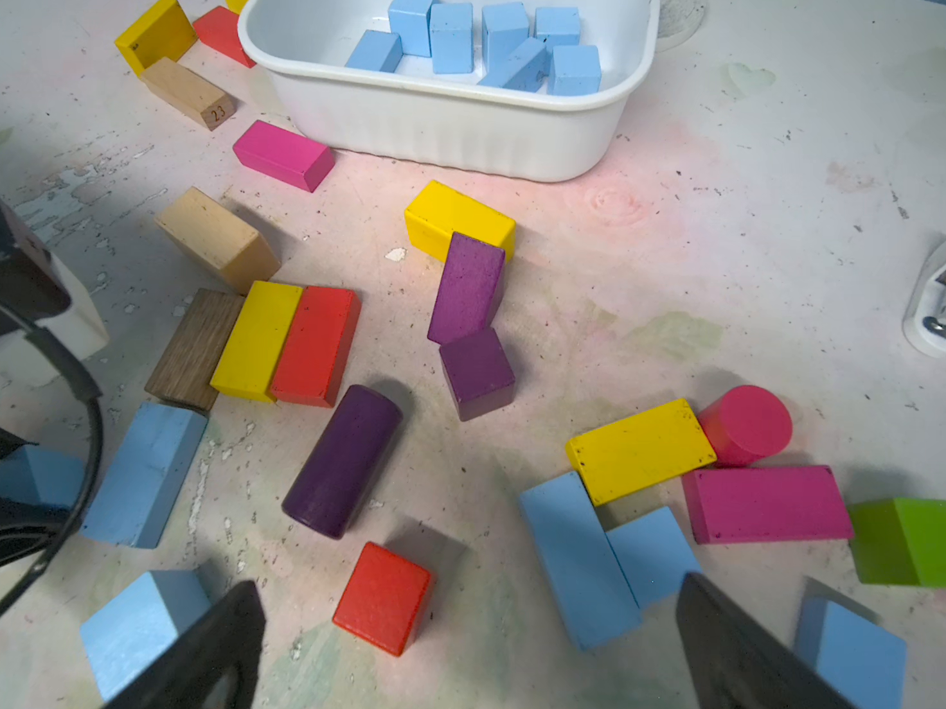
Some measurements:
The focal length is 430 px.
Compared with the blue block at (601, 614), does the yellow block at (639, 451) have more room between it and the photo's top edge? No.
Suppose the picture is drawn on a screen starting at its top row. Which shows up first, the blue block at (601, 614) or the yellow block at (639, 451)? The yellow block.
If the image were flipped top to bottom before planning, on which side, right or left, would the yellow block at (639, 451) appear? Right.
